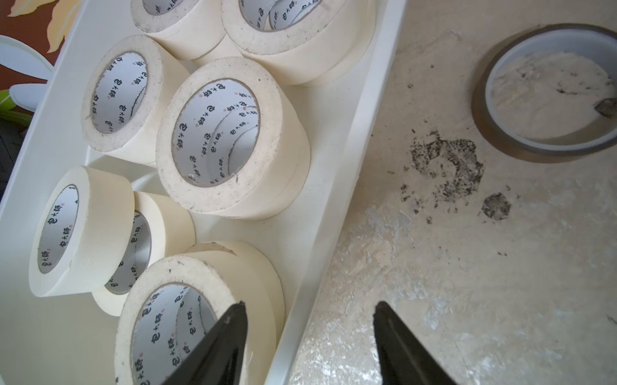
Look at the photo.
Which is farther away in this picture, point <552, 193> or point <184, 369>?
[A] point <184, 369>
[B] point <552, 193>

[B]

Measure point <246, 166> to point <346, 17>, straight line.
[A] 0.226 m
[B] 0.121 m

[B]

Find the distance between point <444, 303> and the camera.
[A] 0.244 m
[B] 0.108 m
[C] 0.162 m

[C]

Tell me if point <246, 166> is farther away than point <158, 14>.
[A] Yes
[B] No

[B]

Would you say point <346, 17> lies more than 0.38 m from where the camera is?
[A] Yes
[B] No

[B]

i need the depth for point <316, 19>
[A] 0.553 m
[B] 0.079 m
[C] 0.151 m
[D] 0.289 m

[C]

Measure point <552, 193> to point <184, 369>, straight line.
[A] 0.423 m
[B] 0.232 m

[B]

